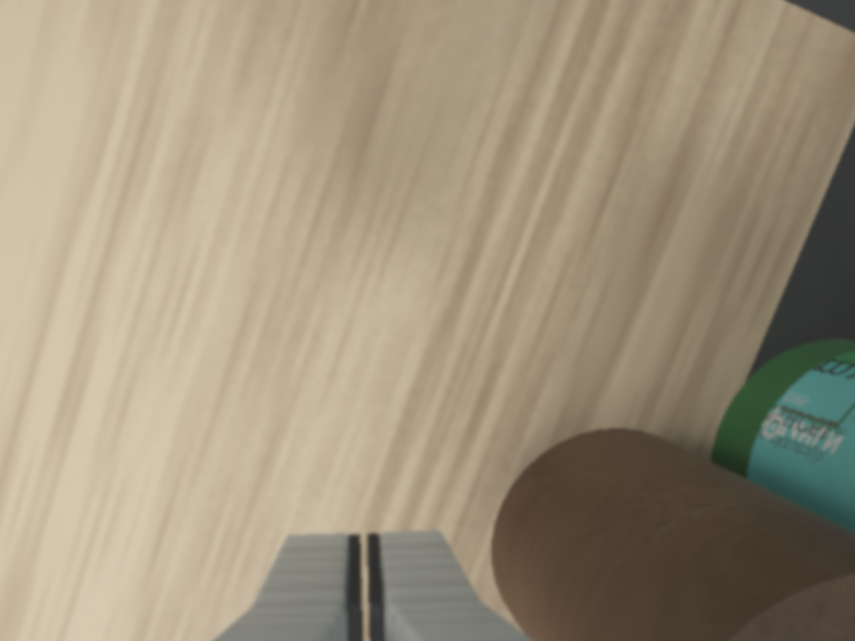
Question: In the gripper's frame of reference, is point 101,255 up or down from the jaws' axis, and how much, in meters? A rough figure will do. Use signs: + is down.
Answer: -0.05

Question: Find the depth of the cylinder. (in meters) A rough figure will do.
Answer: 0.10

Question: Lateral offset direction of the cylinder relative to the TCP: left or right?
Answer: right

